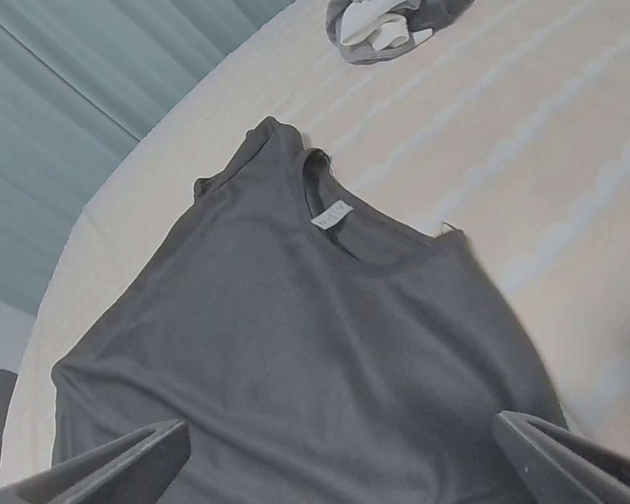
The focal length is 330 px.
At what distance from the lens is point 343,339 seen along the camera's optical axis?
0.693 ft

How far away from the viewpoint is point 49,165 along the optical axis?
142.2cm

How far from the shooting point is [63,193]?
60.49 inches

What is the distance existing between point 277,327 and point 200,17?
4.879ft

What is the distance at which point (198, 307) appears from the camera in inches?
13.29

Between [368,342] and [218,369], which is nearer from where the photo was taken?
[368,342]

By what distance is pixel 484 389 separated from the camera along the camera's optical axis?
142 millimetres

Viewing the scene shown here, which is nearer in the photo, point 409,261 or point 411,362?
point 411,362

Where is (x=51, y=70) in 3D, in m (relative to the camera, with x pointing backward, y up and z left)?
(-1.150, 0.799, 1.174)

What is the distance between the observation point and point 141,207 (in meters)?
0.688

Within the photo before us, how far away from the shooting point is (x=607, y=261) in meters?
0.140

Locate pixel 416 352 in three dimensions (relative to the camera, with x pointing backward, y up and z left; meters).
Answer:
(-0.176, -0.055, -0.056)

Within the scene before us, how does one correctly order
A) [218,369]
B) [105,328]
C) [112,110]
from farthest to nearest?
1. [112,110]
2. [105,328]
3. [218,369]

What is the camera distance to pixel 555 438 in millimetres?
67

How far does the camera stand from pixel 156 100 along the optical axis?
54.35 inches

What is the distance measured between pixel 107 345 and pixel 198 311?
0.215m

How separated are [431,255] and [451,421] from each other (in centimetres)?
9.9

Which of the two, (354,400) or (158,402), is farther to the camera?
(158,402)

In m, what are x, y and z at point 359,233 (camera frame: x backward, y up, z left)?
(-0.251, 0.014, -0.033)

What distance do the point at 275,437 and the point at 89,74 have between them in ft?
5.483

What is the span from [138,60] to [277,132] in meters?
1.325

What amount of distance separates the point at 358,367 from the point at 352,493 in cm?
7.2

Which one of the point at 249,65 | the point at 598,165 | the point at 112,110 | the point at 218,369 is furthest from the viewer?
the point at 112,110
